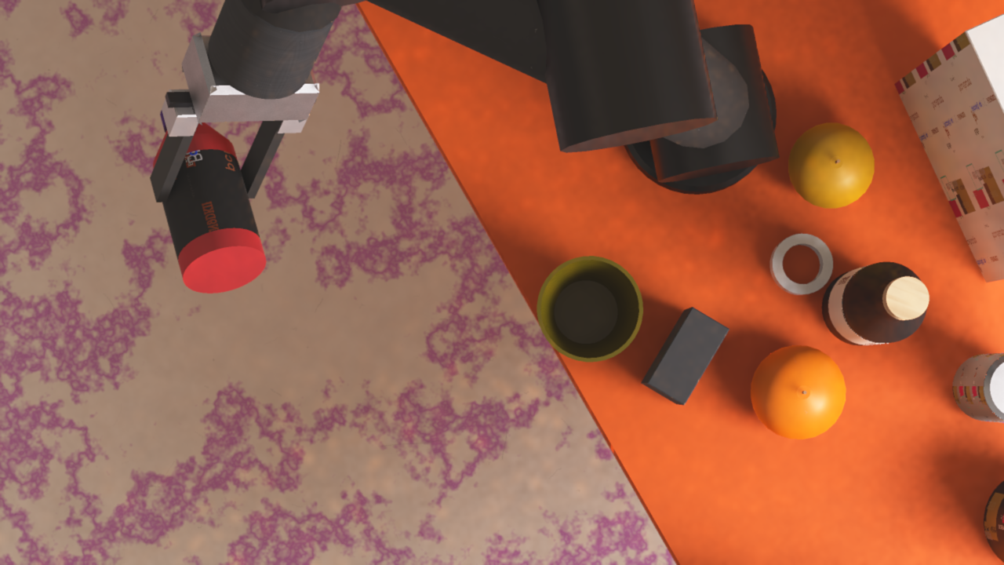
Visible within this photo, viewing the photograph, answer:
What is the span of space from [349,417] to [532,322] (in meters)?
0.24

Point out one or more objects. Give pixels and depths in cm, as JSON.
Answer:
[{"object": "cup", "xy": [590, 308], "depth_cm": 196.4}, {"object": "box", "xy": [685, 355], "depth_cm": 188.1}]

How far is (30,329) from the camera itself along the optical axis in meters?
2.87

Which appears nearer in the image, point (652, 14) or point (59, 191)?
point (652, 14)

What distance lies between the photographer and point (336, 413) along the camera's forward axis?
2.87 metres

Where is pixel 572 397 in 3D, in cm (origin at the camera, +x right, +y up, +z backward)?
(8.1, -13.3, -287.0)

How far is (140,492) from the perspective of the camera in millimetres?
2864

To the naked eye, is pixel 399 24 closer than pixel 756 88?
No

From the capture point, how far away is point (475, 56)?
1976mm

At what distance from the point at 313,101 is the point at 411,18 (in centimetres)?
18.8

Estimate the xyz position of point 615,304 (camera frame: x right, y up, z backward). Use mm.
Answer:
(90, -18, -1964)

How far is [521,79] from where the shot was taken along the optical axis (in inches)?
77.76

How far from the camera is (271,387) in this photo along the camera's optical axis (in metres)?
2.87

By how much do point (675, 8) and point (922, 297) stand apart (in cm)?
41.3

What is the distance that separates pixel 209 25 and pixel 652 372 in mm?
1157

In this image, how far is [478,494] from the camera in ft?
9.40

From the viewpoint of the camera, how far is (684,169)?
183.7cm

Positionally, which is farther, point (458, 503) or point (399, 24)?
point (458, 503)
